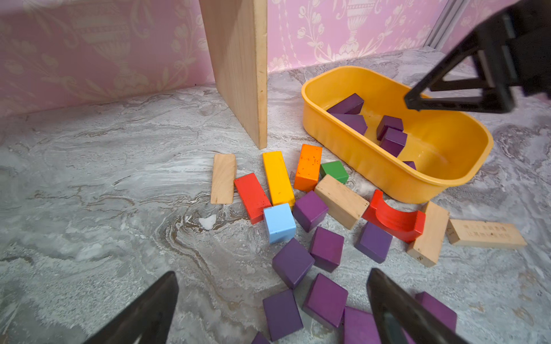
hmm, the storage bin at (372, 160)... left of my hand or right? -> right
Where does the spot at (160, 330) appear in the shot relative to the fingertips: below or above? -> below
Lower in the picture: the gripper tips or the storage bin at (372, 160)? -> the gripper tips
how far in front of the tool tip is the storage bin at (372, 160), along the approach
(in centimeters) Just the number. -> 16.3
